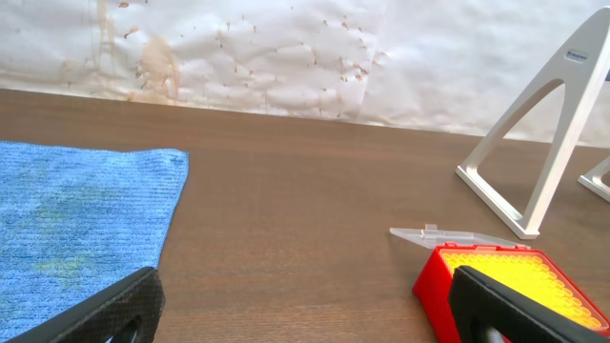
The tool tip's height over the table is 16.7 cm.
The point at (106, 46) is 8.9 cm above the table.
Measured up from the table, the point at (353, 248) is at 0.0 cm.
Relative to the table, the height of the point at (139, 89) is 2.2 cm.
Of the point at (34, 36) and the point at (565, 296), the point at (565, 296) is lower.
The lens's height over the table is 24.9 cm.
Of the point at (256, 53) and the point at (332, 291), the point at (332, 291) is lower.
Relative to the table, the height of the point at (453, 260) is 5.7 cm.
